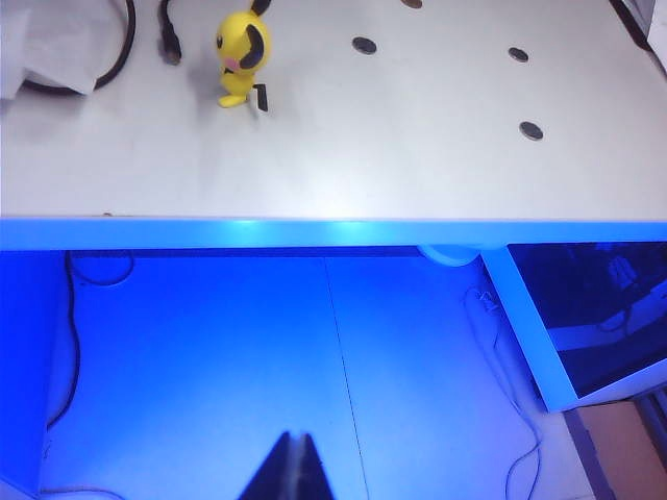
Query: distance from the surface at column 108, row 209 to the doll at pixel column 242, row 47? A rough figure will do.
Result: ~0.11 m.
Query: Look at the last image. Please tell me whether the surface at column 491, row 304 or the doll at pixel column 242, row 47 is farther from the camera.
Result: The surface at column 491, row 304.
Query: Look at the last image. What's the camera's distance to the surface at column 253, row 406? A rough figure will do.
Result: ~0.92 m.
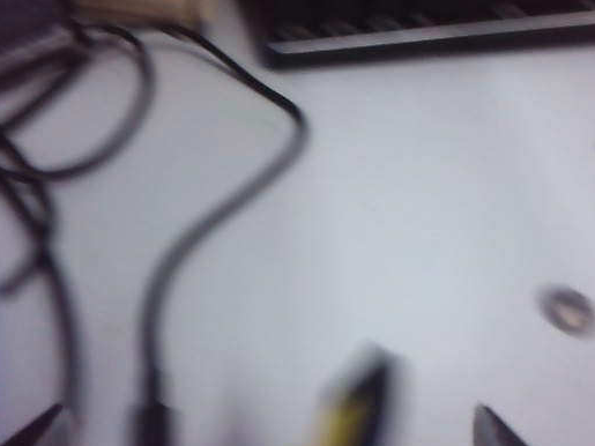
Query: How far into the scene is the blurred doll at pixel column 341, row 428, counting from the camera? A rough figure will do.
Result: ~0.10 m.
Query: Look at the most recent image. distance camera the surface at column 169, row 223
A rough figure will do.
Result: ~0.20 m.
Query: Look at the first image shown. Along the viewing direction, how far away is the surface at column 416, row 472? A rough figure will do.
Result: ~0.94 m.
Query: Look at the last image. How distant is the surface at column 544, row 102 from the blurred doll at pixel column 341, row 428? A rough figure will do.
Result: ~0.22 m.
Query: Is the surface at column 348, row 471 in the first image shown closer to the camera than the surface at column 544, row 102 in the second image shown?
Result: Nope.
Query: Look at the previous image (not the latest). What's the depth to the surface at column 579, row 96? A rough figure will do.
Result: ~0.40 m.
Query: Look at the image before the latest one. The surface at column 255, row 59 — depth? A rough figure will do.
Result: ~0.25 m.
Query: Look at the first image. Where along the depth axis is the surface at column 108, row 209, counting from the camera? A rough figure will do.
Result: ~0.22 m.
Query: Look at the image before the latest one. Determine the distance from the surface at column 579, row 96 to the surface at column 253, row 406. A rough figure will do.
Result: ~0.77 m.
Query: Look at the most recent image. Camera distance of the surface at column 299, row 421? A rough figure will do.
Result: ~0.15 m.
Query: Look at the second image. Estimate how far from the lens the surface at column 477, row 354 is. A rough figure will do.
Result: ~0.17 m.
